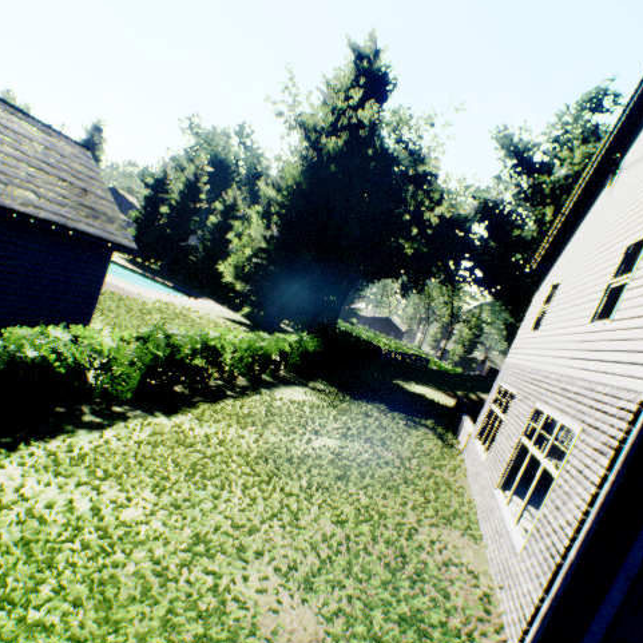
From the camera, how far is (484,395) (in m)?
35.8

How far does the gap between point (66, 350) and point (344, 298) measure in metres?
55.2

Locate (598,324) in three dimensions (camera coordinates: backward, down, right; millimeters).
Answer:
(-7079, 74, 4609)

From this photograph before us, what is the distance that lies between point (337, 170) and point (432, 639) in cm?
3048

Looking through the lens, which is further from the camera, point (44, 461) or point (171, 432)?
point (171, 432)

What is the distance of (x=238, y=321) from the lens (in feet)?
115

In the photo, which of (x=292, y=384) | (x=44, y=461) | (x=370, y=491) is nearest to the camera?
(x=44, y=461)

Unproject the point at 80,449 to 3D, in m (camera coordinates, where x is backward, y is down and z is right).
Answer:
(-7.11, 2.19, -4.06)

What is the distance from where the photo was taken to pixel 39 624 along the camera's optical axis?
3701 mm

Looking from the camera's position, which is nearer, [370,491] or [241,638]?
[241,638]

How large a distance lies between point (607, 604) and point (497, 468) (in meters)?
4.61

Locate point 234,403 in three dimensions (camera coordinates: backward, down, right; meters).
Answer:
(-12.78, 2.51, -2.62)

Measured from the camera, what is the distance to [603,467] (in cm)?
477

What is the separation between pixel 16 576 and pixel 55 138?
12.2 m

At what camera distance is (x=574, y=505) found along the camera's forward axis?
501 cm

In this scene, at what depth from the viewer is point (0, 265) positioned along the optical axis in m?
9.94

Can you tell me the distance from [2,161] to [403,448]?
12220mm

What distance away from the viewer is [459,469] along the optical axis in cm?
1213

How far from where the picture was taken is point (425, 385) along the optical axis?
114ft

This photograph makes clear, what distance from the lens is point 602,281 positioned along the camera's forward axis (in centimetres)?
796

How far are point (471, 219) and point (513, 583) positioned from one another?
5036cm

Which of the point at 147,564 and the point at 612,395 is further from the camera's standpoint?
the point at 612,395

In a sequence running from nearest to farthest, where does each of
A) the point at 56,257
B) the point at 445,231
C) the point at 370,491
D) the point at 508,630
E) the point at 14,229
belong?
the point at 508,630, the point at 370,491, the point at 14,229, the point at 56,257, the point at 445,231
